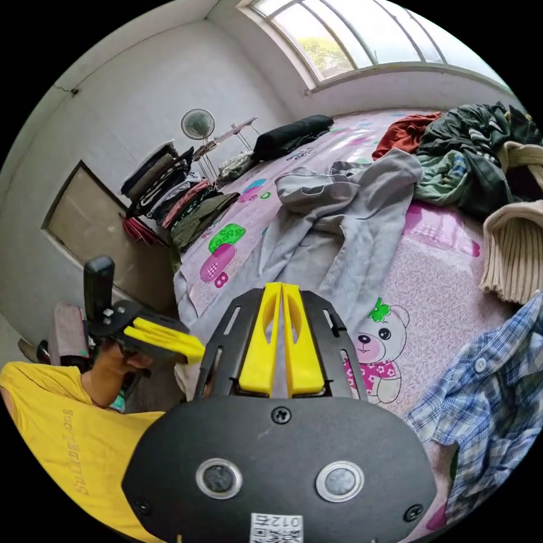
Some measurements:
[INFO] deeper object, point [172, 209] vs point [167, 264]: point [167, 264]
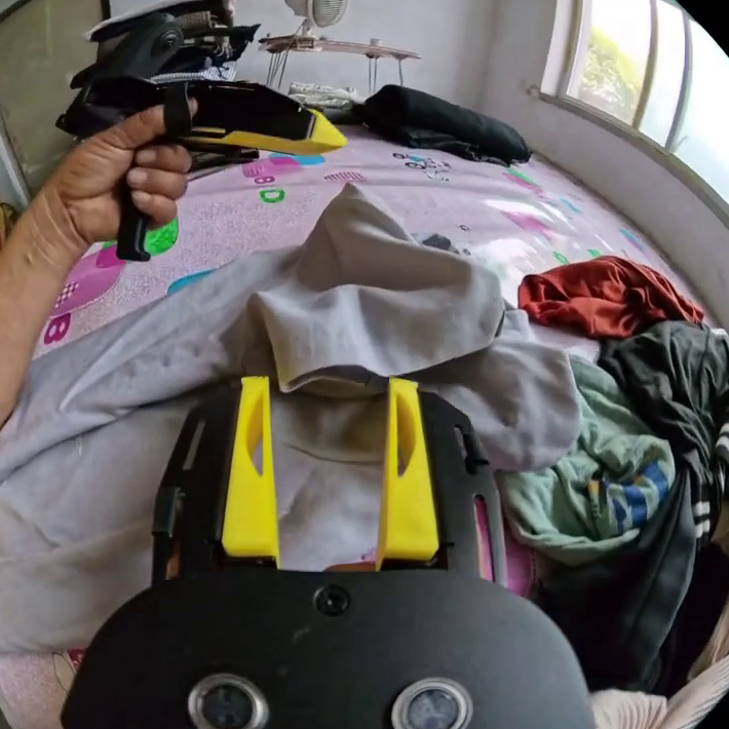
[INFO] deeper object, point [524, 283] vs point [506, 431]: point [524, 283]
